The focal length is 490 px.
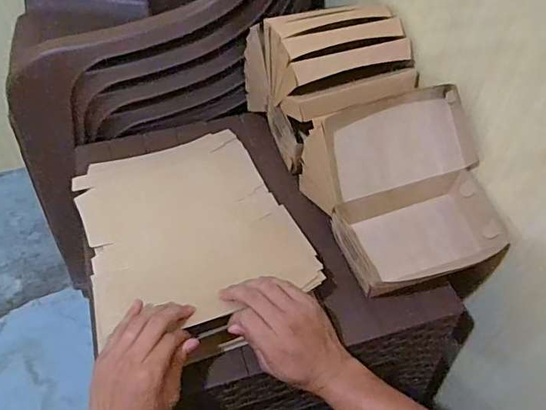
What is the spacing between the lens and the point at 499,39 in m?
0.55

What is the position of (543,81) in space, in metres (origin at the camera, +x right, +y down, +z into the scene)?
(0.274, -0.126, 0.506)

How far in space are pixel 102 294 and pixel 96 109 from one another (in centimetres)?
34.4

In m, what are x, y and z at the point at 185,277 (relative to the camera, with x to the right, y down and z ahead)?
(-0.107, 0.089, 0.599)

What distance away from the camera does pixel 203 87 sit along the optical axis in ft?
2.75

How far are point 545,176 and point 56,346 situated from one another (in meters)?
1.11

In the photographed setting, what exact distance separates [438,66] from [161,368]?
0.51m

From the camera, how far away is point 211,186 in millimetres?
711

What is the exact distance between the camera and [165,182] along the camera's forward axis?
0.71 metres

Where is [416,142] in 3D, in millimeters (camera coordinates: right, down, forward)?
(183, -80, 632)

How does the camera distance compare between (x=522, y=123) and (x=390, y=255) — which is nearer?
(x=522, y=123)

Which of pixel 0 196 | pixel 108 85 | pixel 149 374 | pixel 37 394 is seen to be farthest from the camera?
pixel 0 196

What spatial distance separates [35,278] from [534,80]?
50.33 inches

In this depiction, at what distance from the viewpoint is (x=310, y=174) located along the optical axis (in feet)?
2.19

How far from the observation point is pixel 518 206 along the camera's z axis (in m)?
0.58

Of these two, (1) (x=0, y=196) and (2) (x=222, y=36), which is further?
(1) (x=0, y=196)

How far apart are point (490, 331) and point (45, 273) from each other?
115.2 cm

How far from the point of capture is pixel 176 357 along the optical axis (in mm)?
498

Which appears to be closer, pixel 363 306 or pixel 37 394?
pixel 363 306

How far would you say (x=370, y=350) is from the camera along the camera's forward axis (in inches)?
25.51

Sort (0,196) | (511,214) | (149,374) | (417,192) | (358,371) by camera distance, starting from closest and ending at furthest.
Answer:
(149,374)
(358,371)
(511,214)
(417,192)
(0,196)

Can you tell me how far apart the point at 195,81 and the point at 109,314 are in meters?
0.44

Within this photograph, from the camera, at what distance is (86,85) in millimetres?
776
